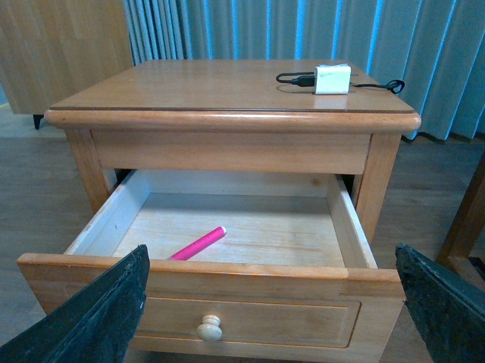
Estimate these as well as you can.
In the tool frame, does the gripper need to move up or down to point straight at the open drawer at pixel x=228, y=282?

In the tool frame, the vertical direction toward the open drawer at pixel x=228, y=282 is down.

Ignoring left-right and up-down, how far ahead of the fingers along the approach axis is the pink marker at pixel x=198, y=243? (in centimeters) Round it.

It's 26cm.

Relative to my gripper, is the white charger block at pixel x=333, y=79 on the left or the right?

Right!

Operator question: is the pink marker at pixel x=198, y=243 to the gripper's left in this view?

yes

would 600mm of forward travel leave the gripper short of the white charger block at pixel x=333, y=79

no

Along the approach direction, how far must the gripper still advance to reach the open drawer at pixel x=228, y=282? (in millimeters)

117mm more.

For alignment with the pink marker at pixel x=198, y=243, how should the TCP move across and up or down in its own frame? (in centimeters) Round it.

The in-plane displacement from the gripper axis to the pink marker at pixel x=198, y=243 amounts to 7cm left and 22cm down.

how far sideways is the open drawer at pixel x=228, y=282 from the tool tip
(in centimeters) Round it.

Roughly 2cm left for the open drawer at pixel x=228, y=282.

